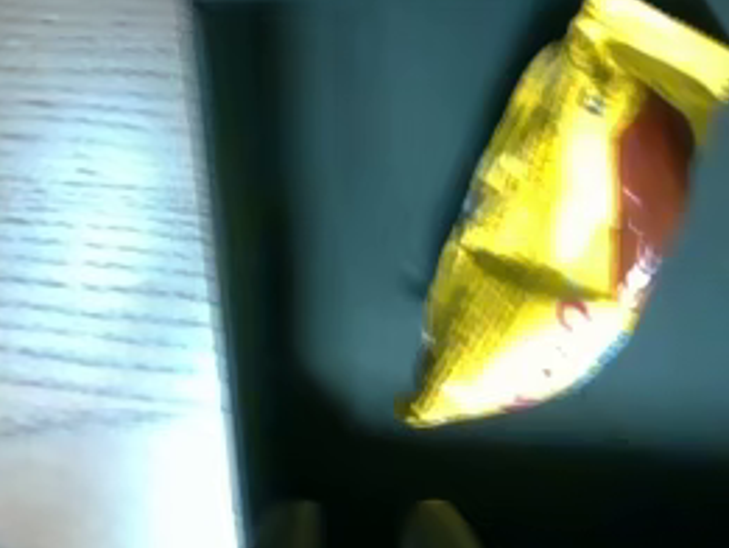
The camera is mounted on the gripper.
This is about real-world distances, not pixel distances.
- Straight-line distance, the spot at pixel (319, 32) to the spot at pixel (74, 239)?
- 8.8 cm
- Straight-line distance, the spot at pixel (473, 521) to the spot at pixel (677, 113)?
- 14.3 cm
- Straight-line distance, the spot at pixel (143, 40) to the spot at pixel (180, 127)?
- 2.3 cm
- I'm checking: the spot at pixel (74, 239) further than 19 cm from the camera?
- yes
- Tell me which of the spot at pixel (180, 127) and the spot at pixel (180, 535) is more distant from the lens.
- the spot at pixel (180, 535)
- Is the spot at pixel (143, 40) in excess of 39 cm from the lens?
- no
- Tell me the distance from the camera to the spot at pixel (677, 113).
- 19.7 cm
